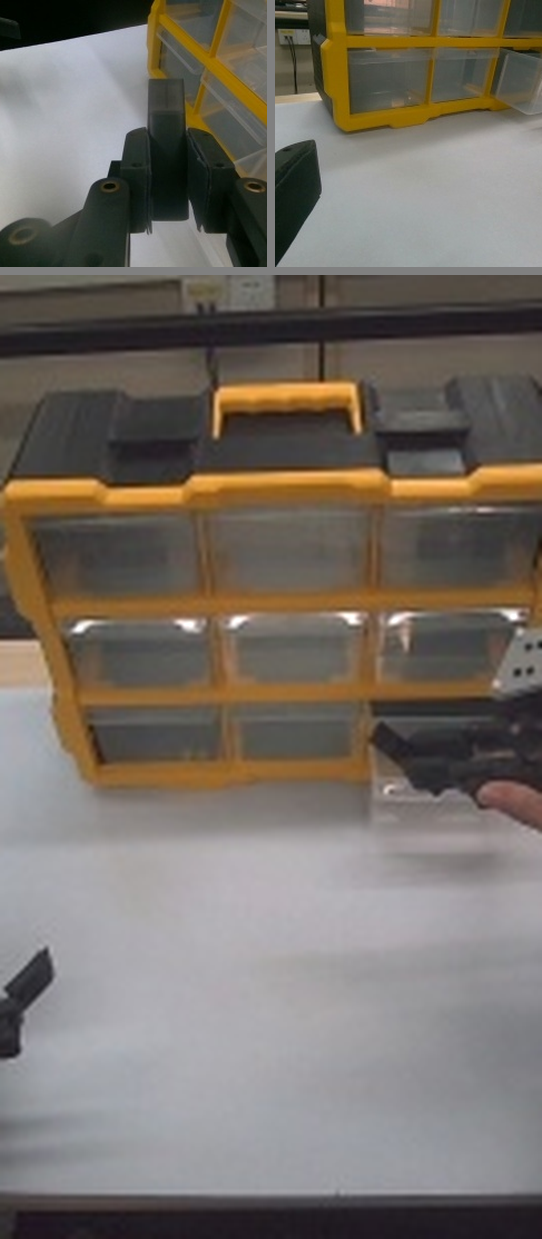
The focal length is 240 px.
- How much is the distance from the spot at 13,37 to the spot at 266,74, in centimetres? Return JSON.
- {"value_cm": 34.2}
- Between the spot at 20,84 and the spot at 81,41, how much farther out is the latter, in centimetres? Return JSON.
- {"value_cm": 9.0}
- Tell me the distance from the camera to the spot at 13,37. Use centimetres. Return JSON.
- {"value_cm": 36.1}
- is the spot at 255,81 nearer to camera compared to the spot at 266,18
Return JSON.
- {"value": false}
- what depth is the spot at 266,74 at
Use centimetres. Return JSON.
- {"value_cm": 21.6}
- Looking at this photo, what's the depth of the spot at 249,130, in centimetres? Return JSON.
- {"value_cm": 23.7}
